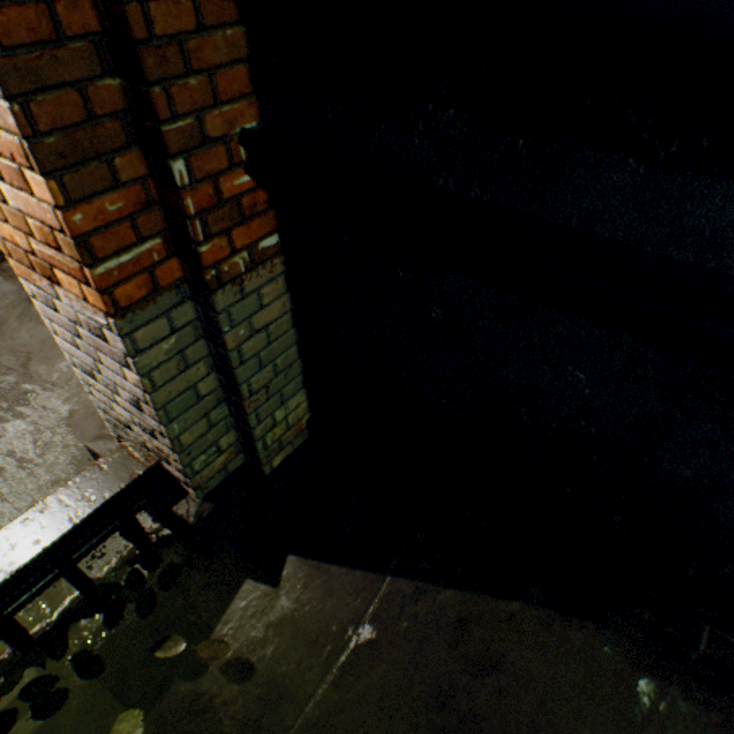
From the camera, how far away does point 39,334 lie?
3.91 m

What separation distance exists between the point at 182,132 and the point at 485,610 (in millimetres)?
2179

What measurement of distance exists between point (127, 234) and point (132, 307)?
25 centimetres

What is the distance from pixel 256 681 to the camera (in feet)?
7.73

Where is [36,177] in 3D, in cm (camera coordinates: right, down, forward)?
(-90, -52, 156)

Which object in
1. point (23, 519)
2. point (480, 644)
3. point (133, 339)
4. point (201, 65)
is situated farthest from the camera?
point (23, 519)

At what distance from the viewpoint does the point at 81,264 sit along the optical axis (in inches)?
68.2

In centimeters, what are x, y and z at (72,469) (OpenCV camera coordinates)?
(-173, 62, 326)

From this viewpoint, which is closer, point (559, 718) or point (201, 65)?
point (201, 65)

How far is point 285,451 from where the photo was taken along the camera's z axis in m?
2.72

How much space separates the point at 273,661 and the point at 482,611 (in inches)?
39.2

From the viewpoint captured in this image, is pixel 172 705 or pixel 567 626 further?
pixel 172 705

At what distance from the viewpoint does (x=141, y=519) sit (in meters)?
2.98

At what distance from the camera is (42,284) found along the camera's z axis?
6.84 feet

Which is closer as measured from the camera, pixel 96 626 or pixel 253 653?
pixel 253 653

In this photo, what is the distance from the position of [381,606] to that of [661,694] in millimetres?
1233

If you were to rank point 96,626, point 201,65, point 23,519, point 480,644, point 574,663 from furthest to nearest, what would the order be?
point 96,626, point 23,519, point 480,644, point 574,663, point 201,65

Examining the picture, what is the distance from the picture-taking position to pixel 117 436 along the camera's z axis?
2832 mm

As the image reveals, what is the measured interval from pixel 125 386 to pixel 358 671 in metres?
1.61

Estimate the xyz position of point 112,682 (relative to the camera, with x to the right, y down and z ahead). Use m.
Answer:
(-1.14, 1.44, 2.42)

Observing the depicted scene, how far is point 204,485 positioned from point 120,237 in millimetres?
1273

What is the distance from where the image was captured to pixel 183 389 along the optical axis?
2.22 metres

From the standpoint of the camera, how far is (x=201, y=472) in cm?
251
